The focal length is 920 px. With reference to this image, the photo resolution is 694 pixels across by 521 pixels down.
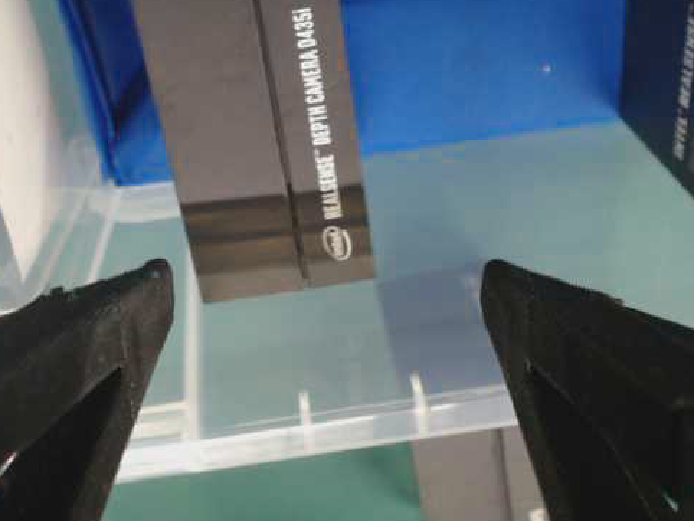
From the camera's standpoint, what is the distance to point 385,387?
251mm

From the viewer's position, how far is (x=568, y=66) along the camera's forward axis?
34.5 centimetres

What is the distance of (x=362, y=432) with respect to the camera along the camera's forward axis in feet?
0.795

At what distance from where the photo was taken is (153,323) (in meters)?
0.159

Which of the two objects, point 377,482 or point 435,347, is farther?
point 377,482

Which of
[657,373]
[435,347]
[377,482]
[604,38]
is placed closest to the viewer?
[657,373]

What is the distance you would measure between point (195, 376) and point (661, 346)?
16.7 centimetres

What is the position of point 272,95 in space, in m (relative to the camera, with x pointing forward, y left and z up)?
(0.247, 0.020, 0.044)

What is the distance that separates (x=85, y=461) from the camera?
134 millimetres

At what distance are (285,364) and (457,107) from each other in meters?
0.136

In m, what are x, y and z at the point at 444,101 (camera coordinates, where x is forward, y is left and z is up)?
(0.346, -0.037, 0.060)

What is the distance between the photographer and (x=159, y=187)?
35.0 cm

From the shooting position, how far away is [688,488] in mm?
91

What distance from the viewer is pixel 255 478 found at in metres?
0.465

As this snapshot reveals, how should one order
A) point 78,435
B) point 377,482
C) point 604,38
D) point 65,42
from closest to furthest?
point 78,435, point 65,42, point 604,38, point 377,482

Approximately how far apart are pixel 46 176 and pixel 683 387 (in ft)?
0.701

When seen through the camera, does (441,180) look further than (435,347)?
Yes

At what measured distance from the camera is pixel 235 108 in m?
0.247

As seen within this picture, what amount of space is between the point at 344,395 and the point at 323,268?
1.68 inches

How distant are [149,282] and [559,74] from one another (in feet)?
0.766

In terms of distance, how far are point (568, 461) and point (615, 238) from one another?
20.1 centimetres

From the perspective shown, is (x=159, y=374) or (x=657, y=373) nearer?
(x=657, y=373)

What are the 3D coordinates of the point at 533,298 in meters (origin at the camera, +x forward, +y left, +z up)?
(0.137, -0.027, -0.006)
